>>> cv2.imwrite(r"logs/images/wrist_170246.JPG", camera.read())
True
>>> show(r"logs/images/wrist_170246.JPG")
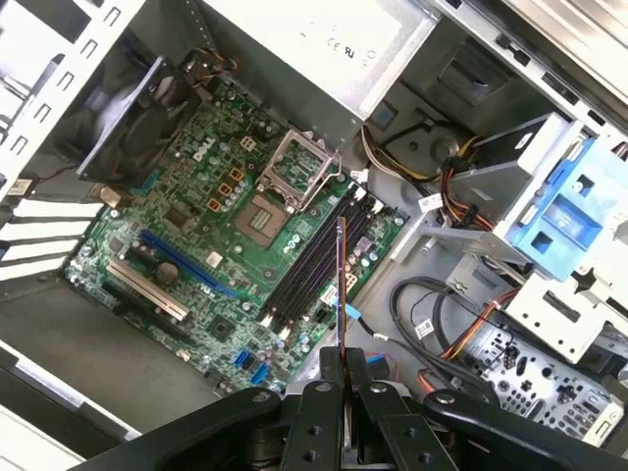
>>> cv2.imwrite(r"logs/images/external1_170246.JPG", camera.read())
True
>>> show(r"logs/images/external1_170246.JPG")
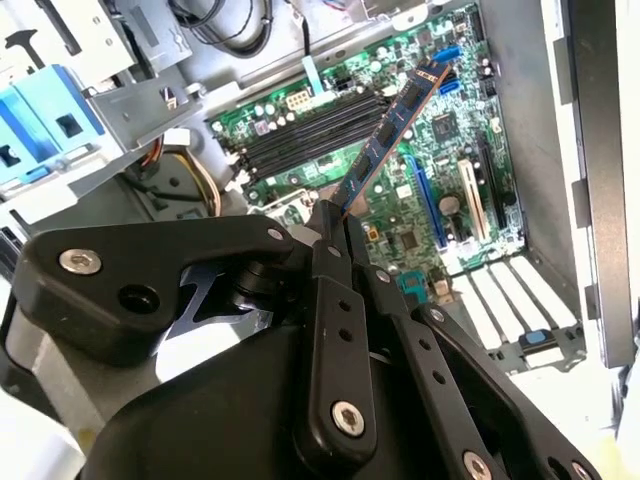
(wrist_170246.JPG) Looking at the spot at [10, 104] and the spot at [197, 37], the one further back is the spot at [10, 104].
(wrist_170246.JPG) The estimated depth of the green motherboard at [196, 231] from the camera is 0.38 m.
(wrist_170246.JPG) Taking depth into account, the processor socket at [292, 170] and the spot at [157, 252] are 0.15 m apart.
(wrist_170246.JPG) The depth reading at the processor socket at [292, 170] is 0.38 m.
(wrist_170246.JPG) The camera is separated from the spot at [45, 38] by 0.36 m.
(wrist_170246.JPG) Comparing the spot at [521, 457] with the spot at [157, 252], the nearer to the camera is the spot at [521, 457].
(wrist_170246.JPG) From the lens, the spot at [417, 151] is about 0.39 m away.
